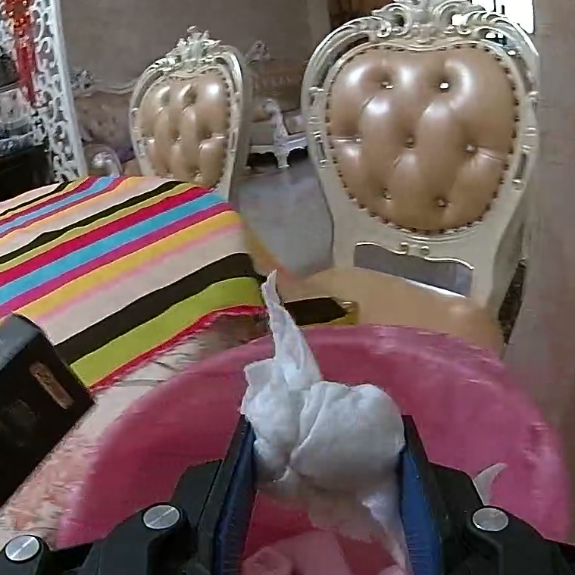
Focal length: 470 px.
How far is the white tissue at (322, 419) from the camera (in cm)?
11.2
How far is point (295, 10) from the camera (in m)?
4.699
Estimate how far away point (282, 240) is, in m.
2.641
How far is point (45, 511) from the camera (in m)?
0.203
